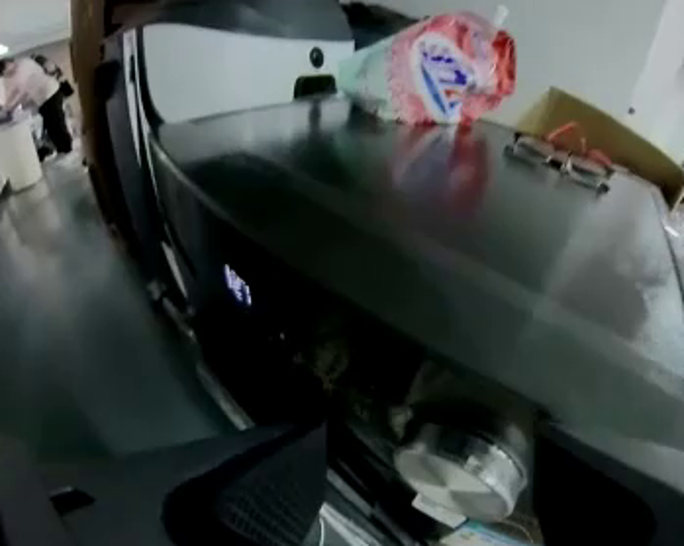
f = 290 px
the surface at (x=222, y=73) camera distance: 54 cm
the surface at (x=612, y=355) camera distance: 10 cm
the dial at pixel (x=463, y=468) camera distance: 11 cm
